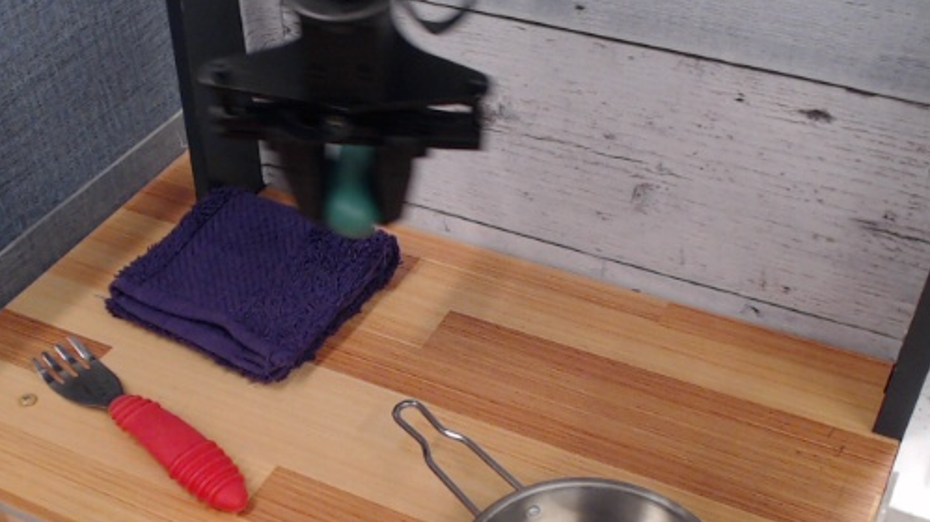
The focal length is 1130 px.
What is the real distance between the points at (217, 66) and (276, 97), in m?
0.026
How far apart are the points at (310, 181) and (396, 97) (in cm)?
5.2
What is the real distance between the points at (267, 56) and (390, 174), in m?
0.061
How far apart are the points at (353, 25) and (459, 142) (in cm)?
7.6
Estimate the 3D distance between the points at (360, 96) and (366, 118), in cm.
2.3
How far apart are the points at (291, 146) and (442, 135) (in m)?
0.056
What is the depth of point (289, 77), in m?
0.408
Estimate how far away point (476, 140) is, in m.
0.426
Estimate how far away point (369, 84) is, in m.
0.395
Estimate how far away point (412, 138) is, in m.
0.415
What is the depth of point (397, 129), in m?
0.416
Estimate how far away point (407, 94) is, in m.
0.405
